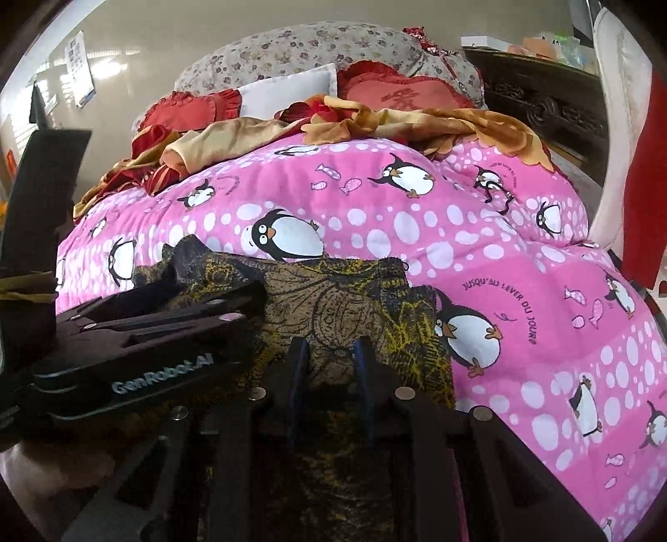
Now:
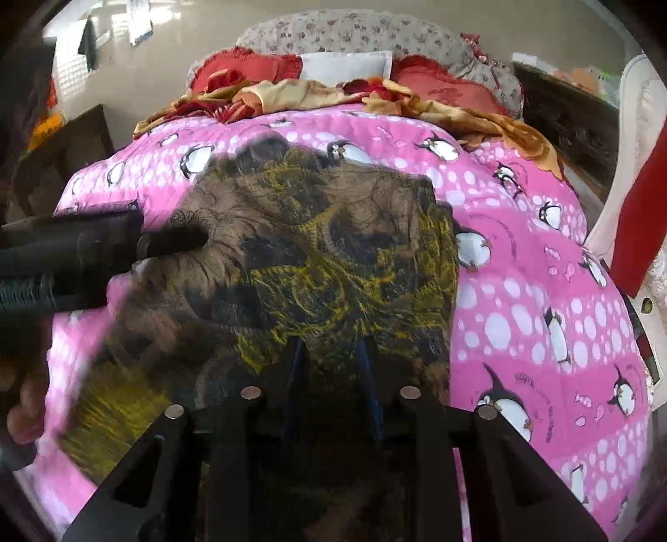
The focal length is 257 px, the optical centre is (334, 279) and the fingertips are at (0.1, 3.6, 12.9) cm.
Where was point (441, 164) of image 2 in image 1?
[413, 202]
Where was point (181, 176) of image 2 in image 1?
[112, 282]
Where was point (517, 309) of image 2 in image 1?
[540, 421]
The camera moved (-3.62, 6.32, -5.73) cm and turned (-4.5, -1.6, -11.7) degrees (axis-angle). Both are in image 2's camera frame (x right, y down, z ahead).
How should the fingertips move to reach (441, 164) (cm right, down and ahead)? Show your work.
Same point in image 1: (413, 202)
Lens distortion: too large to triangulate
Estimated depth ~ 23.3 cm
Right of the camera ~ 11.2 cm
Down from the camera ~ -12.1 cm
From the fingertips = (right, down, depth) - fingertips = (11.2, -12.1, 23.3) - (0.1, 3.6, 12.9) = (11.1, -15.7, 10.4) cm
Between the fingers? no
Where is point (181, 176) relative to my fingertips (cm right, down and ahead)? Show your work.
Same point in image 1: (112, 282)
Lens distortion: too large to triangulate
Estimated depth ~ 24.6 cm
Right of the camera ~ -18.0 cm
Down from the camera ~ -12.2 cm
From the fingertips = (right, down, depth) - fingertips = (-18.0, -12.2, 24.6) - (0.1, 3.6, 12.9) = (-18.1, -15.8, 11.7) cm
Between the fingers? no
